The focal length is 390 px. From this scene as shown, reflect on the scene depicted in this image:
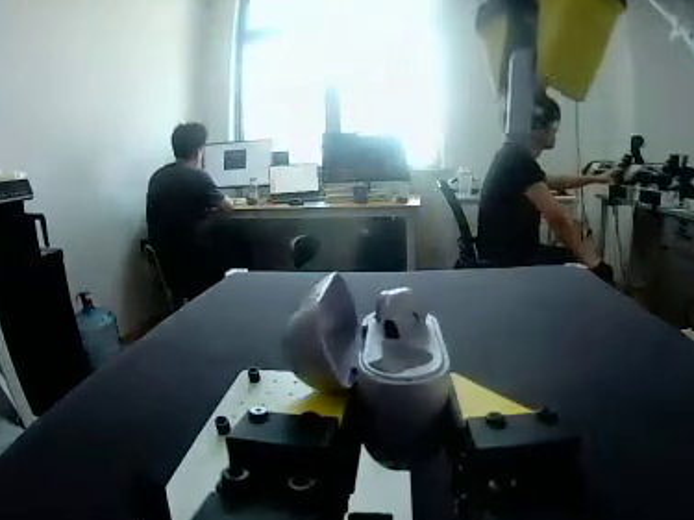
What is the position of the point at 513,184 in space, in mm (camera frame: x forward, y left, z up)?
(1302, -600, 273)

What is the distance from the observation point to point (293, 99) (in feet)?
9.28

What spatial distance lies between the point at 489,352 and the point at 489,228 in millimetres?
1105

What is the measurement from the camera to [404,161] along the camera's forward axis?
227.1 centimetres

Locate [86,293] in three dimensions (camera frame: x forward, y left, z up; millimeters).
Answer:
(1515, 1221, -176)

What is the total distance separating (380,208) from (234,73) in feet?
6.05

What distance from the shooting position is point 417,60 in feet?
8.35

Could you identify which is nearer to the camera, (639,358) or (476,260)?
(639,358)

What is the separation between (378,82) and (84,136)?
2048mm

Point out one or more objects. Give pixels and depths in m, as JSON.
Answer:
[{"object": "case", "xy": [398, 372], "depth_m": 0.098}]

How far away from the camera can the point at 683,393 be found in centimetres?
23.3

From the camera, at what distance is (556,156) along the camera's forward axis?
8.171ft

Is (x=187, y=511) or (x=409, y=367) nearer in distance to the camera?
(x=409, y=367)

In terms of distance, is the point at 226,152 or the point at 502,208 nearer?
the point at 502,208

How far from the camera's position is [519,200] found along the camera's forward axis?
4.294ft

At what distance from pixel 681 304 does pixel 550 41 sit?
6.362ft

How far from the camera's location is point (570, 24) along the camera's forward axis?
8.3 cm

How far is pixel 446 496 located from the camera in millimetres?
201
